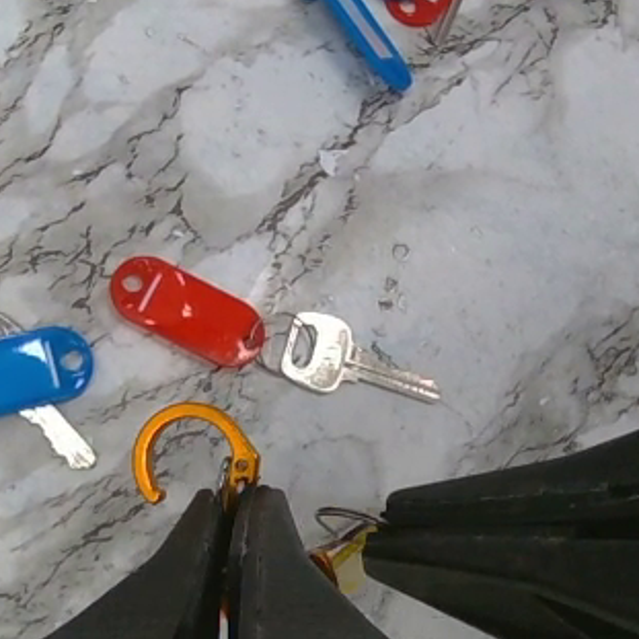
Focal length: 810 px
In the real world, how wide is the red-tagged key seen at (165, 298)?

2.2 cm.

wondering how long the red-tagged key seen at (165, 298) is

4.8 cm.

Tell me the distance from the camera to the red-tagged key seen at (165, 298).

24.0 cm.

